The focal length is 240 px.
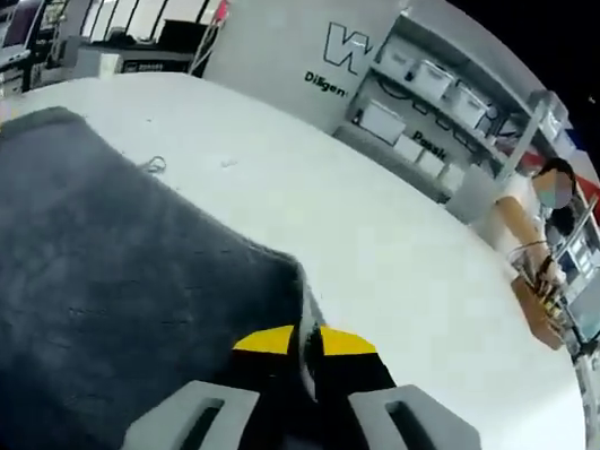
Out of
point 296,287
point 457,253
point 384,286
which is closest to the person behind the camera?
point 296,287

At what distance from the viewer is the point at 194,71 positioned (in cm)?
211.3

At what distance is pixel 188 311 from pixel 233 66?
2797mm

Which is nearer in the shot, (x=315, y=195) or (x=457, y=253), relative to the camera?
(x=315, y=195)

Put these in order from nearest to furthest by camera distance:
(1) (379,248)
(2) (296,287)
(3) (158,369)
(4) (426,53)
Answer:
(3) (158,369)
(2) (296,287)
(1) (379,248)
(4) (426,53)

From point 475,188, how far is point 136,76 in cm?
175.8

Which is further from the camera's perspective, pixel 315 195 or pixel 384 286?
pixel 315 195

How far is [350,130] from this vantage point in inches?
75.07

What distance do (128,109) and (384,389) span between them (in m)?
0.58

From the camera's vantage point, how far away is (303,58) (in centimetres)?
207.8

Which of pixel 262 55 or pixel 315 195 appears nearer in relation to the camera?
pixel 315 195

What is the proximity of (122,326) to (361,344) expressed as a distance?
0.15 meters

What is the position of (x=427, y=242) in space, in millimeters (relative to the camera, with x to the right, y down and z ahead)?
(288, 41, 486)

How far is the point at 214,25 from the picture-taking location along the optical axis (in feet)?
5.81

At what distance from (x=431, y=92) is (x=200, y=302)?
2017 millimetres

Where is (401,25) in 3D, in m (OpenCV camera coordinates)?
(0.903, -1.733, 1.404)

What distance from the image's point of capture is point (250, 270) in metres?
0.21

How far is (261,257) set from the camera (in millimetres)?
234

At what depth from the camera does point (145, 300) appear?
0.14m

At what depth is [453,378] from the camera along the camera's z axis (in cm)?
20.6

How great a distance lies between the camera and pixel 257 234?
0.27 meters

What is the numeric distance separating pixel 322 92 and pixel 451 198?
171.4 centimetres

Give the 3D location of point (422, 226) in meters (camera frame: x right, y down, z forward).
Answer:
(0.304, 0.006, 0.543)
